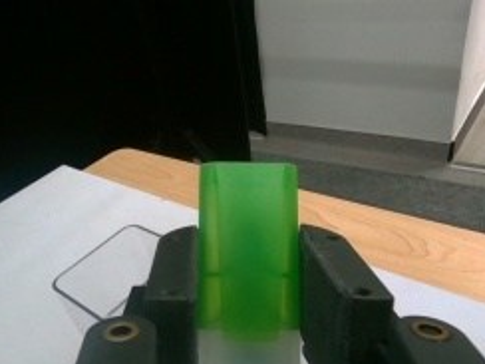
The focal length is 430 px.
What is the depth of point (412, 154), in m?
1.625
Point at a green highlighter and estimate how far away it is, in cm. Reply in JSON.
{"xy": [249, 339], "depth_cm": 8.9}
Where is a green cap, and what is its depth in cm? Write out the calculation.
Pixel: (235, 277)
Opposite edges: (199, 251), (297, 251)
Size in the image = 297 - 199 = 98 px
True size ≈ 2.1 cm
Depth = focal length · true size / size in the image = 430 · 2.1 / 98 = 9.2 cm
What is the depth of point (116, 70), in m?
1.182
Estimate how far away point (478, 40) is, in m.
1.473
